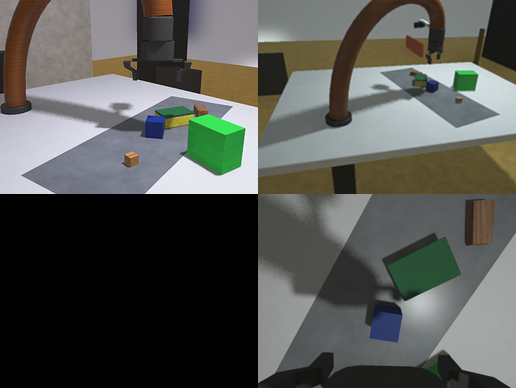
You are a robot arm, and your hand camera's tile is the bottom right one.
> Guess how far the block @ 386,323 is from the lens. Roughly is fine.
9 inches
> What's the camera depth reading for the sponge @ 424,269? Roughly is fine.
9 inches
> Checking: how far is pixel 312,267 from my camera right now? Roughly is fine.
10 inches
> If I'm looking through this camera, how far away is pixel 415,270? Roughly is fine.
9 inches
> Camera distance of pixel 447,308? Roughly is fine.
11 inches
> What's the camera's distance to pixel 318,209? Roughly is fine.
10 inches
